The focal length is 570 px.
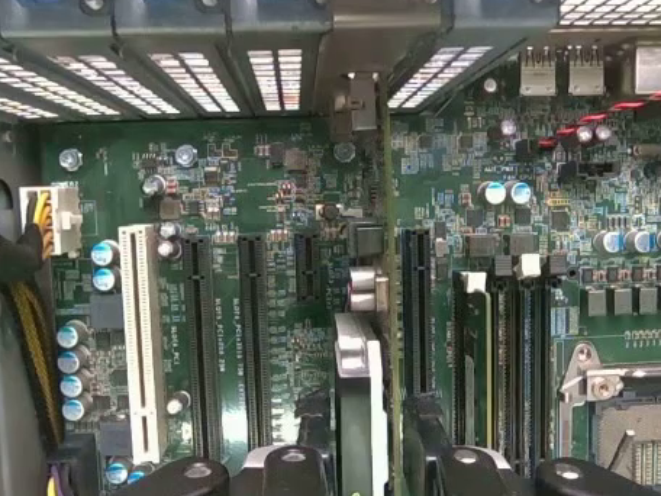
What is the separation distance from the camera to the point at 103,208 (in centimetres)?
21.1

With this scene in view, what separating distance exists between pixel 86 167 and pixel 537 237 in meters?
0.172

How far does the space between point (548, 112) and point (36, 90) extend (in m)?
0.174

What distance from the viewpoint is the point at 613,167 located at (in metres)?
0.210

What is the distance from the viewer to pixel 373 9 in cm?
10.1

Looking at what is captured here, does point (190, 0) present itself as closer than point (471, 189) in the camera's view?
Yes

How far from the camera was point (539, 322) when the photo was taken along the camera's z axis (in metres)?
0.222

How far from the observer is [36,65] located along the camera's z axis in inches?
4.84

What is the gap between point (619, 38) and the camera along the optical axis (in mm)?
187

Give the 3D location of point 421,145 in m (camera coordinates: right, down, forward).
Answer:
(0.034, -0.039, 0.215)

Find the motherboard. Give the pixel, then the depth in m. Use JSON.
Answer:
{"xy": [280, 192], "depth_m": 0.214}

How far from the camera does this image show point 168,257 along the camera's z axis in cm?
20.9

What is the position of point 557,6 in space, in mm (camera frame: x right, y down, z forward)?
(43, -46, 107)

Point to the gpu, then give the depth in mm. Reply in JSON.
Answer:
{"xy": [361, 382], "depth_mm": 137}

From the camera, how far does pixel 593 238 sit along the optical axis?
0.728 ft

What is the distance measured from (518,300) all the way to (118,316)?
15.1 cm

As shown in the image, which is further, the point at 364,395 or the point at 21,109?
the point at 21,109

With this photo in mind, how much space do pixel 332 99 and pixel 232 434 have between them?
132 millimetres
